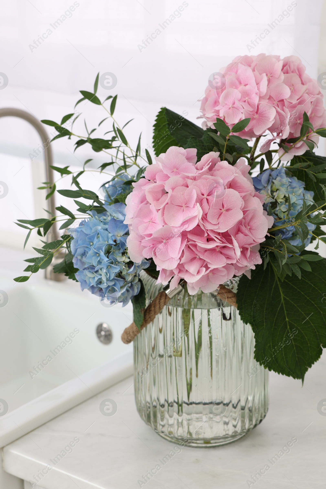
farther from camera (the ribbed glass vase at (198, 371) vs the pink hydrangea flower at (197, 219)): the ribbed glass vase
the hydrangea leaf at (139, 305) to the rope handle on vase at (162, 303) dist: 32 millimeters
the large green leaf at (173, 131) distance from viewpoint: 885 millimeters
the blue hydrangea flower at (105, 256) distance from lens: 828 millimeters
distance camera to the hydrangea leaf at (139, 305): 875 millimeters
Distance (point (292, 330), the blue hydrangea flower at (105, 256)): 224 millimeters
depth at the rope handle on vase at (162, 303): 893 millimeters
the pink hydrangea flower at (197, 219) distance from point (141, 394): 310 millimeters
